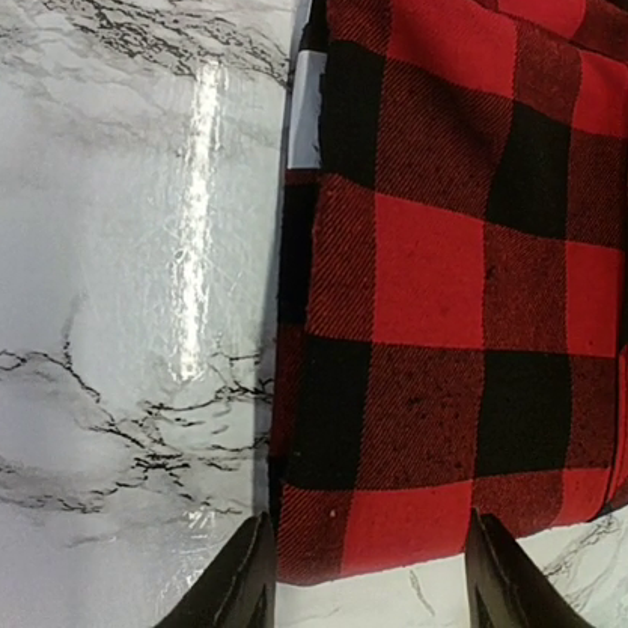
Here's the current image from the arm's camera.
> What planar move lines the claw up with the cloth near (x=496, y=348), no forward motion? Roughly is fine.
right 0.04 metres and up 0.01 metres
> What forward distance along the gripper's axis separates the fingertips from the cloth near (x=496, y=348)? Roughly is fine.
roughly 0.06 metres
